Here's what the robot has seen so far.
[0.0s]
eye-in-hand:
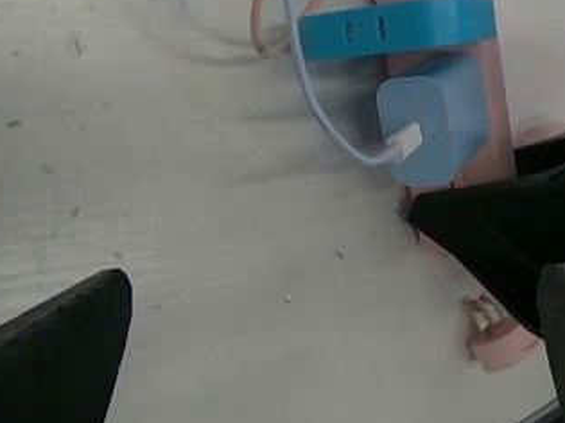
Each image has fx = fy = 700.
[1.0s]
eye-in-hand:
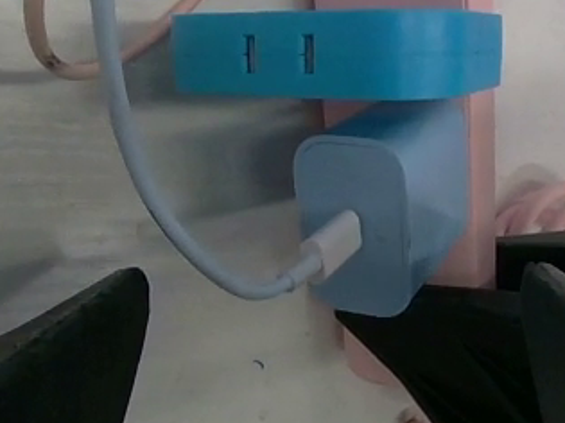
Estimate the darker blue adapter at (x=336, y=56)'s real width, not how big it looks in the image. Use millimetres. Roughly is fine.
16 millimetres.

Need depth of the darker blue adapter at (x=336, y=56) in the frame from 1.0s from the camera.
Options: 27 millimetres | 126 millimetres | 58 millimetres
126 millimetres

